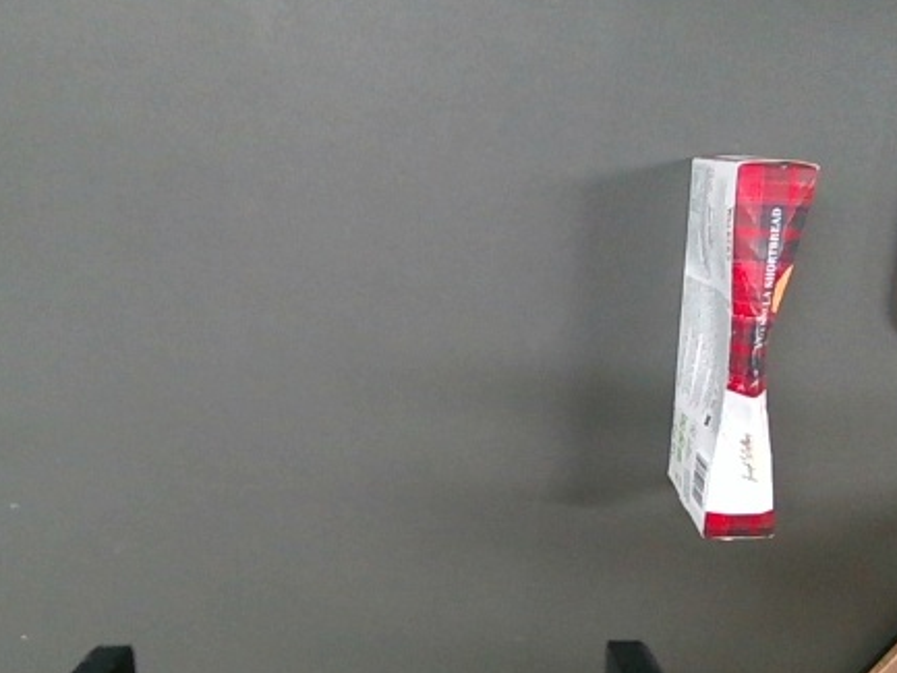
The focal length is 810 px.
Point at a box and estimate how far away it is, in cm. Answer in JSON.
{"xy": [746, 201], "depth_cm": 40.4}
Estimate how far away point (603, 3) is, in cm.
47.5
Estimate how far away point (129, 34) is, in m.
0.494
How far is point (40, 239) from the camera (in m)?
0.533
